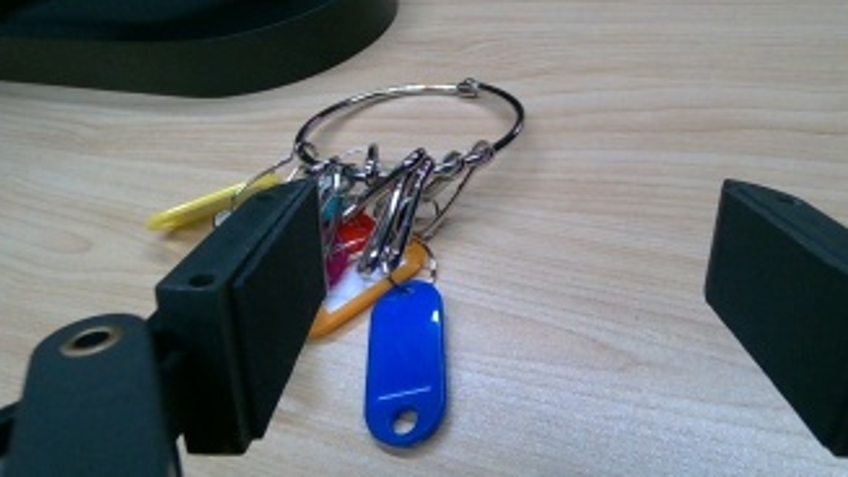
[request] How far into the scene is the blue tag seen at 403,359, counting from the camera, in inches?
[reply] 5.8
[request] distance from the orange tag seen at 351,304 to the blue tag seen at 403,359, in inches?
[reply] 1.0
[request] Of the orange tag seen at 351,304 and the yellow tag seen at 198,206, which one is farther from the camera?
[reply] yellow tag
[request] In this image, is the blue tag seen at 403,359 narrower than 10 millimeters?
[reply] No.
